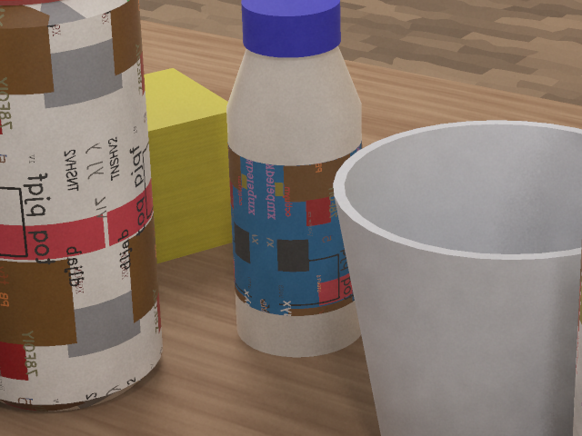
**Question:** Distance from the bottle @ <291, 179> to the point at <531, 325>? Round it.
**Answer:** Measured point to point, the point at <531, 325> and the bottle @ <291, 179> are 12 cm apart.

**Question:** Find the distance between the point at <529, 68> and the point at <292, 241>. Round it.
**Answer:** The actual distance between the point at <529, 68> and the point at <292, 241> is close to 287 cm.

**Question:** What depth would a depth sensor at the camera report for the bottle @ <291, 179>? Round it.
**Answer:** Along the camera's viewing axis, the bottle @ <291, 179> is 54 cm out.

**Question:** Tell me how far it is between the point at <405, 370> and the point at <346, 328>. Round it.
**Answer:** The point at <346, 328> lies at a distance from the point at <405, 370> of about 10 cm.

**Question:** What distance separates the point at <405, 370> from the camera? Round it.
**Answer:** The point at <405, 370> appears at a camera distance of 46 cm.

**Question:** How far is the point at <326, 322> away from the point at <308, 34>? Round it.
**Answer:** Between the point at <326, 322> and the point at <308, 34>, the distance is 9 cm.

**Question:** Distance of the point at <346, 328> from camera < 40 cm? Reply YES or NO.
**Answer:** NO

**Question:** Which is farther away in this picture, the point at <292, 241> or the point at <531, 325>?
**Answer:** Between the point at <292, 241> and the point at <531, 325>, the greater distance from the camera belongs to the point at <292, 241>.

